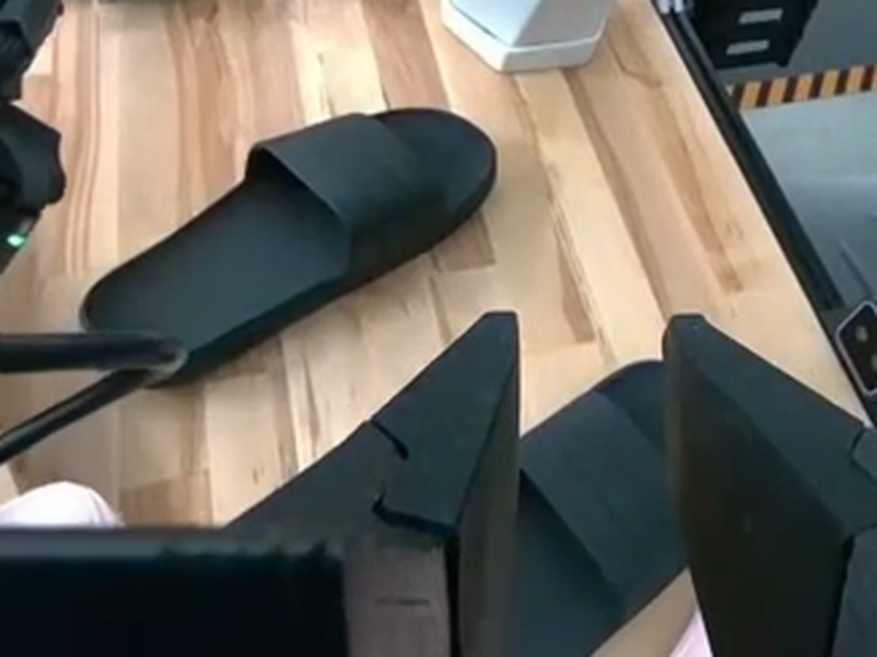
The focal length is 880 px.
distance from fingertips to the strap located at (593,467) = 31.5 centimetres
the black slide located at (367,184) horizontal offset from tool tip = 10.1 centimetres to the left
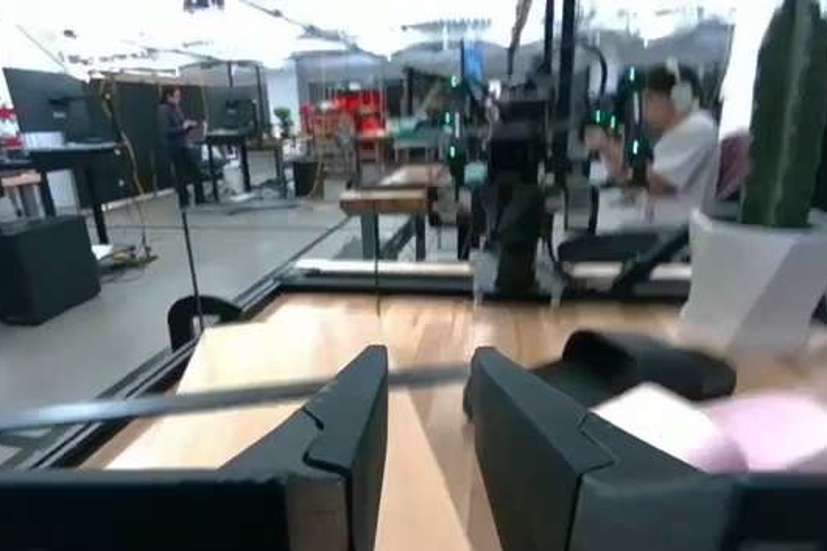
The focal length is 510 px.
distance from fingertips to the pink slide located at (759,433) = 37.7 centimetres
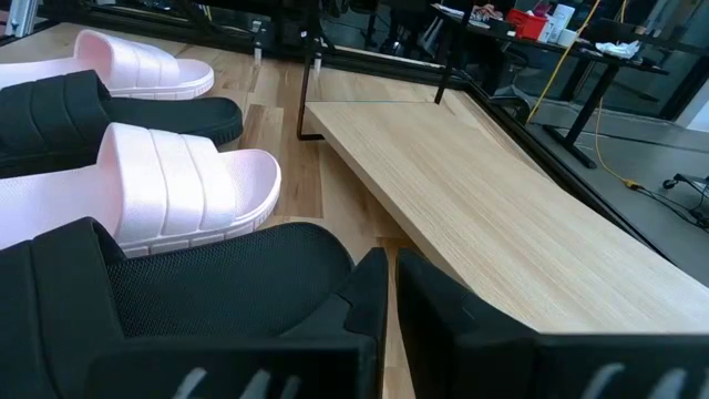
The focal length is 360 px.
distance from fingertips to the black slide located at (60,110) = 30.0 centimetres
